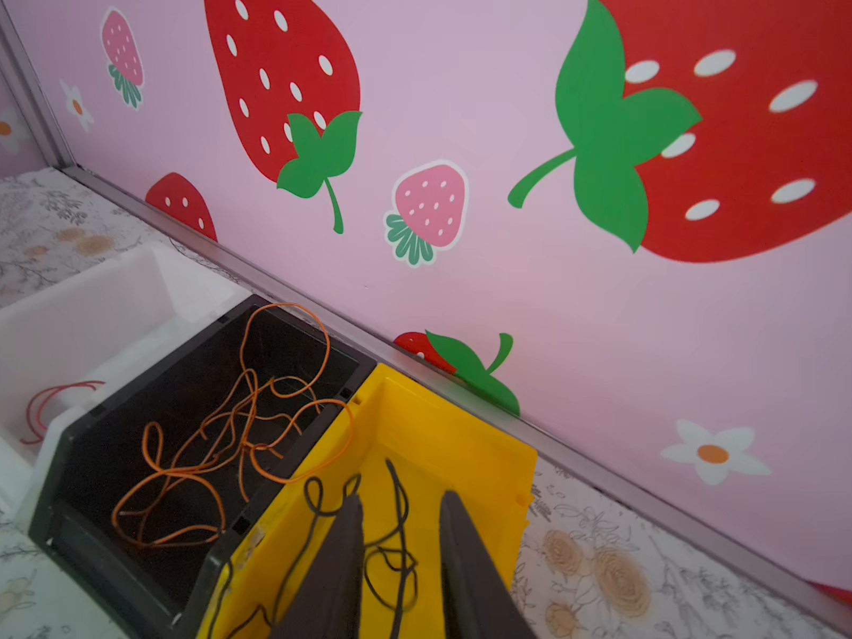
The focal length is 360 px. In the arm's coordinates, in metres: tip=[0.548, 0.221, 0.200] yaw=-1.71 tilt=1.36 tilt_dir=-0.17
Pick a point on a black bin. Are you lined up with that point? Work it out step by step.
Black bin: at (79, 537)
Where the gripper would land if lowered vertically: below the picture
Gap right in the picture ~ -0.157 m
Gap up in the picture ~ 0.039 m
Picture right, in the arm's axes = (cos(yaw), sin(yaw)) = (cos(-1.71), sin(-1.71)) = (-0.139, -0.990)
Picture up, in the arm's axes = (-sin(yaw), cos(yaw)) = (0.990, -0.139)
Move = gap right * picture right + gap up * picture up = -0.157 * (-0.139, -0.990) + 0.039 * (0.990, -0.139) = (0.060, 0.150) m
Goal = tip + move = (0.548, 0.221) + (0.060, 0.150) = (0.608, 0.371) m
Length of the move = sqrt(0.060**2 + 0.150**2) = 0.162 m
Lined up (within 0.02 m)? 0.162 >= 0.02, so no
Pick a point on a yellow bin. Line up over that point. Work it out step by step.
Yellow bin: at (449, 409)
Where the gripper would land if lowered vertically: below the picture
Gap right in the picture ~ 0.050 m
Gap up in the picture ~ 0.107 m
Picture right, in the arm's axes = (cos(yaw), sin(yaw)) = (cos(-1.71), sin(-1.71)) = (-0.139, -0.990)
Picture up, in the arm's axes = (-sin(yaw), cos(yaw)) = (0.990, -0.139)
Move = gap right * picture right + gap up * picture up = 0.050 * (-0.139, -0.990) + 0.107 * (0.990, -0.139) = (0.099, -0.064) m
Goal = tip + move = (0.548, 0.221) + (0.099, -0.064) = (0.647, 0.157) m
Length of the move = sqrt(0.099**2 + (-0.064)**2) = 0.118 m
Already lined up (within 0.02 m)? 0.118 >= 0.02, so no
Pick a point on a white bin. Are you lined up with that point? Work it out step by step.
White bin: at (62, 326)
Where the gripper would land if lowered vertically: below the picture
Gap right in the picture ~ -0.248 m
Gap up in the picture ~ 0.171 m
Picture right, in the arm's axes = (cos(yaw), sin(yaw)) = (cos(-1.71), sin(-1.71)) = (-0.139, -0.990)
Picture up, in the arm's axes = (-sin(yaw), cos(yaw)) = (0.990, -0.139)
Move = gap right * picture right + gap up * picture up = -0.248 * (-0.139, -0.990) + 0.171 * (0.990, -0.139) = (0.204, 0.222) m
Goal = tip + move = (0.548, 0.221) + (0.204, 0.222) = (0.752, 0.443) m
Length of the move = sqrt(0.204**2 + 0.222**2) = 0.301 m
Lined up (within 0.02 m)? 0.301 >= 0.02, so no
